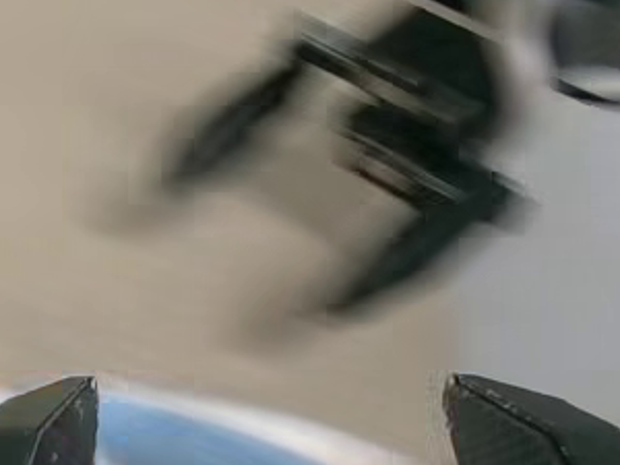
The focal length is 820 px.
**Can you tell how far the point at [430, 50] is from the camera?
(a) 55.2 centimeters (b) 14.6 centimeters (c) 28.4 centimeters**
c

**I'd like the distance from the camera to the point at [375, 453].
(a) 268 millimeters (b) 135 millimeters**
a

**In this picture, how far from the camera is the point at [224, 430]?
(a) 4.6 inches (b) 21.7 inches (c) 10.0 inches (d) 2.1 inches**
c

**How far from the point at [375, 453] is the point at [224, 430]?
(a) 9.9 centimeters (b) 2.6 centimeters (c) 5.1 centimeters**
c

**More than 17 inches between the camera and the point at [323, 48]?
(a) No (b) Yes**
a

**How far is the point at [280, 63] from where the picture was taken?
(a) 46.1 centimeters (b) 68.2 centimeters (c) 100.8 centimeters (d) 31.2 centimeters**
d

